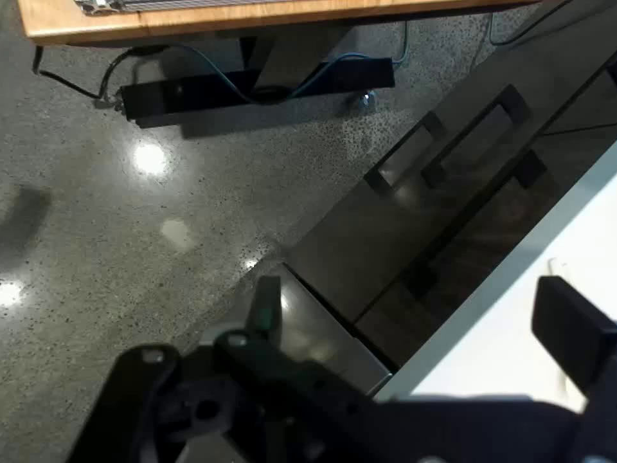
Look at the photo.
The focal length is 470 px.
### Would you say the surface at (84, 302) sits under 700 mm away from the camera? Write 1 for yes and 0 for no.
0

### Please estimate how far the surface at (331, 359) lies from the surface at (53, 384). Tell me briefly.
The distance of the surface at (331, 359) from the surface at (53, 384) is about 956 mm.

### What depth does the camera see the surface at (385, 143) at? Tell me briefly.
Looking through the camera, the surface at (385, 143) is about 1303 mm away.

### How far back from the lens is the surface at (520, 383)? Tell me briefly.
The z-distance from the camera to the surface at (520, 383) is 426 mm.

